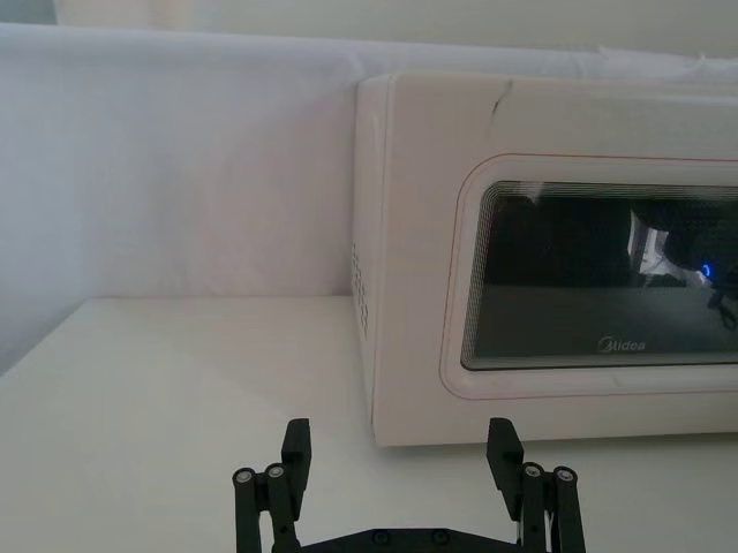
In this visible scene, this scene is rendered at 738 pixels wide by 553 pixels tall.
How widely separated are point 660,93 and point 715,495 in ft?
0.907

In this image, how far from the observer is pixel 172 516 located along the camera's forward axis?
0.288 m

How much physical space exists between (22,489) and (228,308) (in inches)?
10.61

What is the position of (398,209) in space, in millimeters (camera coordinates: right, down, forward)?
(14, -37, 250)

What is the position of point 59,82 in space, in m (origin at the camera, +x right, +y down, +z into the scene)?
(-0.322, -0.200, 0.465)

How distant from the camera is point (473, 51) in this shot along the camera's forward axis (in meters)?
0.502

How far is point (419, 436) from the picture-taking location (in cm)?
31.2

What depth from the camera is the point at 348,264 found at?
0.572m

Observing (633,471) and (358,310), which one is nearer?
(633,471)

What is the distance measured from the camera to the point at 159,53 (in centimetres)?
46.6

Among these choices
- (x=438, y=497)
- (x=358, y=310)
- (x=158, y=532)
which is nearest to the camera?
(x=158, y=532)

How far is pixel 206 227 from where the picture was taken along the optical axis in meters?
0.536

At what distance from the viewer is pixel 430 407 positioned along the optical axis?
0.304 metres

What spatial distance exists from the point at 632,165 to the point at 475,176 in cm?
9.0

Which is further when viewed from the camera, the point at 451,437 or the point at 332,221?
the point at 332,221

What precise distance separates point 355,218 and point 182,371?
0.231 metres

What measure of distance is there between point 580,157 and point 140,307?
0.491 m

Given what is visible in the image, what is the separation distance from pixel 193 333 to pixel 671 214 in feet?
1.442

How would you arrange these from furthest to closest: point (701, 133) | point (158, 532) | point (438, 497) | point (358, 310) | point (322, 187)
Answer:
point (322, 187) → point (358, 310) → point (438, 497) → point (158, 532) → point (701, 133)

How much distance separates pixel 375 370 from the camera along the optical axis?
0.300m

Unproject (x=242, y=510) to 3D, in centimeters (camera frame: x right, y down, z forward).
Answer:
(-4.0, 7.2, 14.0)

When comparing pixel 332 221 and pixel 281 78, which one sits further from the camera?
pixel 332 221

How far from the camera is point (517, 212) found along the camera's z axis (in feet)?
0.865
